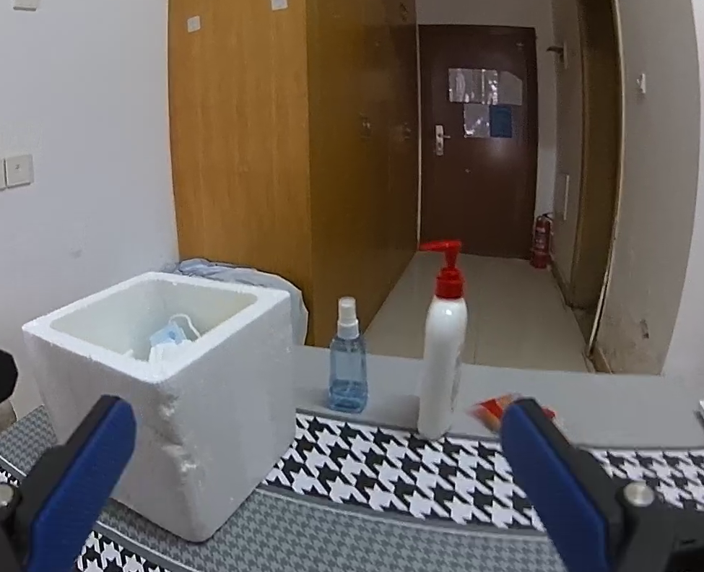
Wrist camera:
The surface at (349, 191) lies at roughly 1.90 meters from the camera.
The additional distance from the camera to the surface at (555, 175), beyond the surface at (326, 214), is 1.69 meters.
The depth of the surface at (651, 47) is 1.20 meters.
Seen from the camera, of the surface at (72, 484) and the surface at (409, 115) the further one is the surface at (409, 115).
